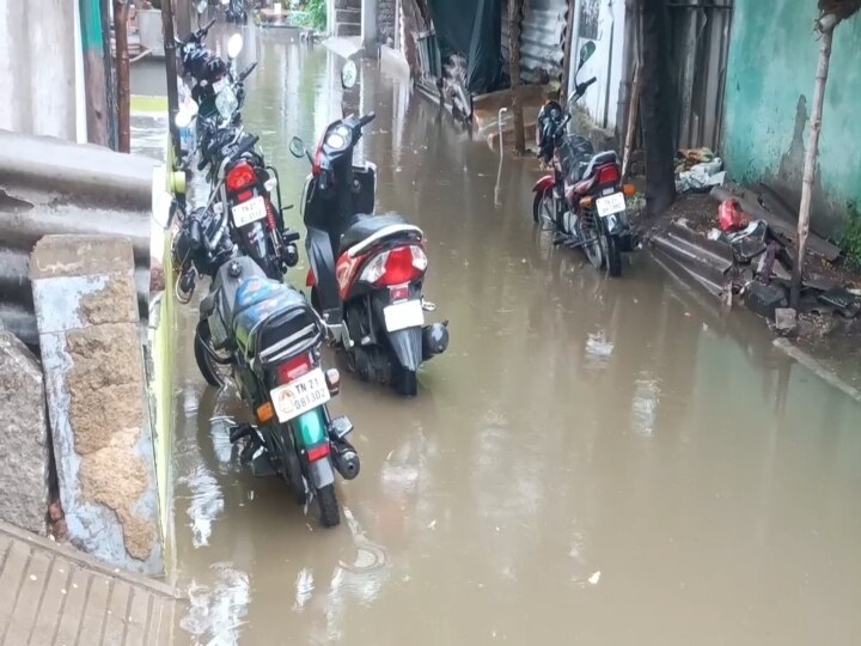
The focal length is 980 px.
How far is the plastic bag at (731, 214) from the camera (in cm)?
758.2
